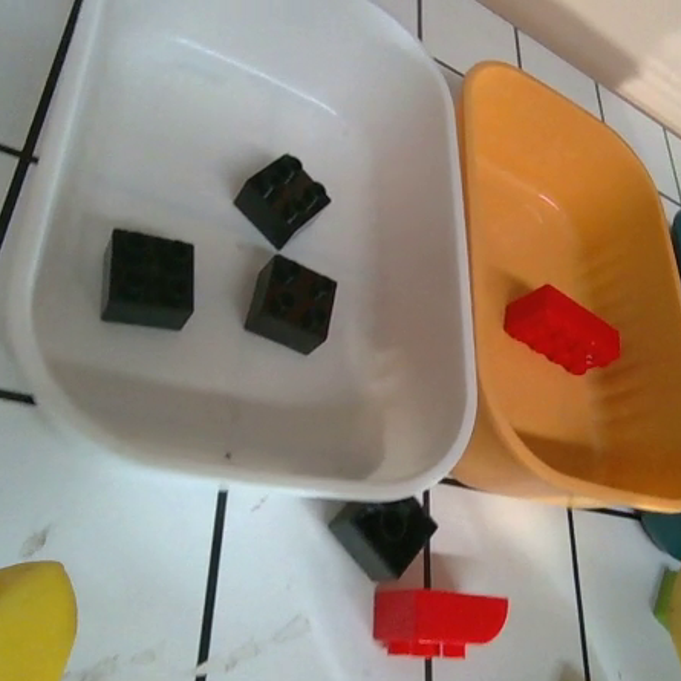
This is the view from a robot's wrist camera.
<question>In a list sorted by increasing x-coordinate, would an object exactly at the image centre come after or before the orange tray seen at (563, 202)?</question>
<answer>before</answer>
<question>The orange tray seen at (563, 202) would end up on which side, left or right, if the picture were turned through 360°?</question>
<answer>right</answer>
